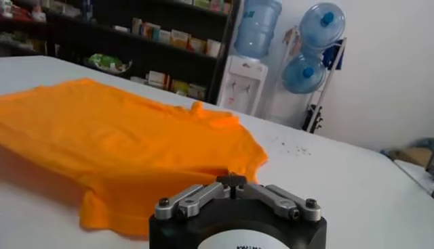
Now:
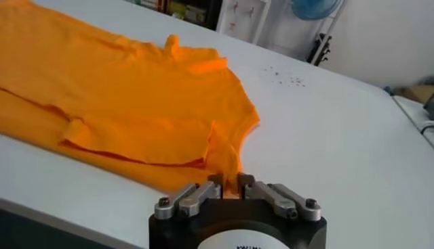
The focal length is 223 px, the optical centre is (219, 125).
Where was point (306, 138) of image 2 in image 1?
[323, 205]
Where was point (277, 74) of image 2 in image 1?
[283, 144]
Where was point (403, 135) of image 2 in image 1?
[416, 199]
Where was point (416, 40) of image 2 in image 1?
[398, 108]
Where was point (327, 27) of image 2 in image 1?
[316, 99]
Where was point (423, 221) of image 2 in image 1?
out of view
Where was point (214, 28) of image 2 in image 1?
[215, 103]
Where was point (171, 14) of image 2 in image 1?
[175, 92]
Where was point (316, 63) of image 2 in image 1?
[311, 131]
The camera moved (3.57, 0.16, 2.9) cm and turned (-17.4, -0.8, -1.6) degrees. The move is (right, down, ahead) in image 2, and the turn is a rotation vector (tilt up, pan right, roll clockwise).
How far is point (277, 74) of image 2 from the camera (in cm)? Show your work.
In image 1: (283, 144)
Lens distortion: small
Corrected for the turn = (283, 144) rotated by (17.4, 0.8, 1.6) degrees = (288, 77)
Disparity in x = 288 - 277 = 11 px
Pixels from centre = 288 - 219 = 69 px
Depth = (focal length * move right - pixels from centre * move ahead) / disparity = (223 * 3.57 - 69 * 2.9) / 11 = (796.11 - 200.1) / 11 = 596.01 / 11 = 54.2 cm
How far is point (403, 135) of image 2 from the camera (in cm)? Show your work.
In image 1: (416, 199)
Lens distortion: small
Corrected for the turn = (416, 199) rotated by (17.4, 0.8, 1.6) degrees = (409, 134)
Disparity in x = 409 - 403 = 6 px, too small to triangulate
Depth by eye ≈ 46.4 cm
